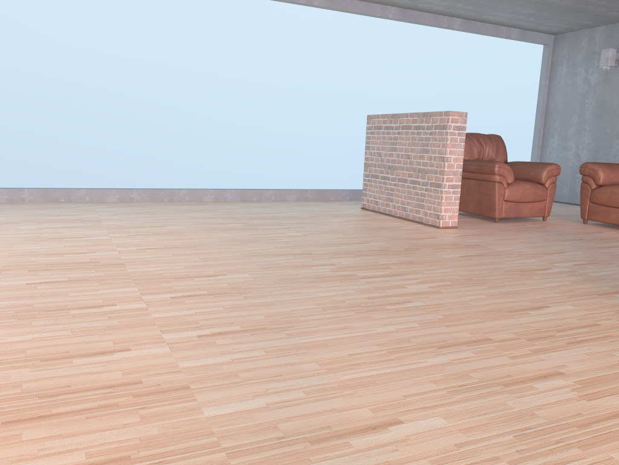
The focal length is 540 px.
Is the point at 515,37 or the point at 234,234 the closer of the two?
the point at 234,234

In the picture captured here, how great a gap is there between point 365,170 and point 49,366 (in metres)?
4.74

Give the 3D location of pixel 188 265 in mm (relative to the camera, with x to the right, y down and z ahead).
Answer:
(-696, 189, 3081)

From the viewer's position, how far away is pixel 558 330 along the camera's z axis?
7.37 ft

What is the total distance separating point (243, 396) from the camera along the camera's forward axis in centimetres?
154

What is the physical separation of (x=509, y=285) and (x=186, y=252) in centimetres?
196

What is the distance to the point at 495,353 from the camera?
6.42 feet

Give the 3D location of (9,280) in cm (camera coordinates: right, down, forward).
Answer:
(-147, 23, 262)

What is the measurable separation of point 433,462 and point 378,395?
0.35m

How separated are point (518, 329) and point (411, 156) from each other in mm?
3239

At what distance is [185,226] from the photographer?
14.5ft

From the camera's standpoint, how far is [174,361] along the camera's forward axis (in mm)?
1757

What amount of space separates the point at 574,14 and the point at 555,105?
1567 mm

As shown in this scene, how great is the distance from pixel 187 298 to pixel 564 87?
737cm

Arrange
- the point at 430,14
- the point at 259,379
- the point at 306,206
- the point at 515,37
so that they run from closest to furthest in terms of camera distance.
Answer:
the point at 259,379
the point at 306,206
the point at 430,14
the point at 515,37

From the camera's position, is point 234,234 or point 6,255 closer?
point 6,255

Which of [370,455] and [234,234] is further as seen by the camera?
[234,234]

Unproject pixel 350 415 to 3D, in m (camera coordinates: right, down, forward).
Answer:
(0.11, 0.50, 1.46)

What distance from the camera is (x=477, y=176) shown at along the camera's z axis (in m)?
5.60

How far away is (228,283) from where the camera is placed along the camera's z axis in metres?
2.74

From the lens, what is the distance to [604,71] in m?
7.32

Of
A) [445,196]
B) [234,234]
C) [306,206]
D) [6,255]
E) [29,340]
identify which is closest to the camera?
[29,340]

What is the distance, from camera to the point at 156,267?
9.81 feet
